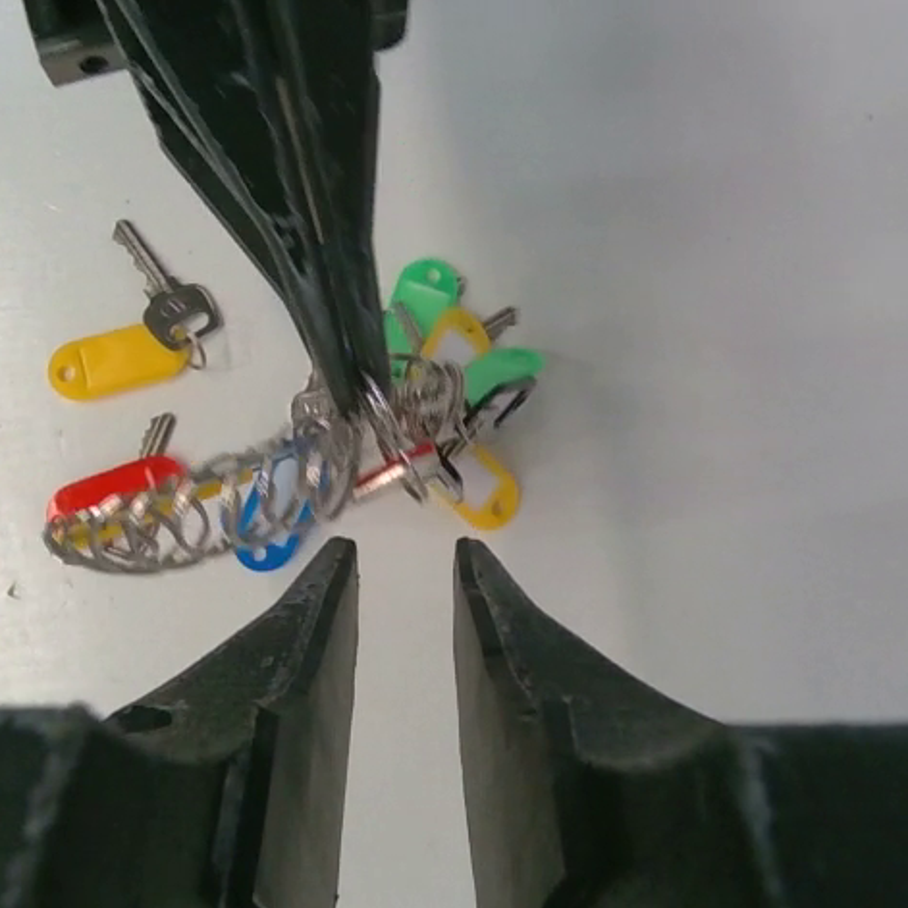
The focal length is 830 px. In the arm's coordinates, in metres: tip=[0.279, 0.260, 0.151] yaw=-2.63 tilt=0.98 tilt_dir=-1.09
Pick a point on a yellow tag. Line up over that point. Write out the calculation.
Yellow tag: at (455, 344)
Where the gripper would land: (386, 546)
Gap right in the image ≈ 0.025 m
Gap up in the image ≈ 0.073 m
Image right, in the arm's axes = (cos(yaw), sin(yaw)) = (cos(-2.63), sin(-2.63)) = (-0.872, -0.490)
Image up, in the arm's axes = (-sin(yaw), cos(yaw)) = (0.490, -0.872)
Move = gap right × image right + gap up × image up = 0.025 × (-0.872, -0.490) + 0.073 × (0.490, -0.872) = (0.014, -0.076) m
Target = tip + move = (0.279, 0.260) + (0.014, -0.076) = (0.293, 0.184) m
Distance to move = √(0.014² + (-0.076)²) = 0.077 m
Already lined up (within 0.02 m)? 0.077 ≥ 0.02, so no
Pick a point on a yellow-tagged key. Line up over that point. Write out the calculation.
Yellow-tagged key: at (120, 359)
Where the gripper would land: (386, 546)
Gap right in the image ≈ -0.094 m
Gap up in the image ≈ 0.065 m
Image right, in the arm's axes = (cos(yaw), sin(yaw)) = (cos(-2.63), sin(-2.63)) = (-0.872, -0.490)
Image up, in the arm's axes = (-sin(yaw), cos(yaw)) = (0.490, -0.872)
Move = gap right × image right + gap up × image up = -0.094 × (-0.872, -0.490) + 0.065 × (0.490, -0.872) = (0.114, -0.011) m
Target = tip + move = (0.279, 0.260) + (0.114, -0.011) = (0.393, 0.249) m
Distance to move = √(0.114² + (-0.011)²) = 0.115 m
Already lined up (within 0.02 m)? 0.115 ≥ 0.02, so no
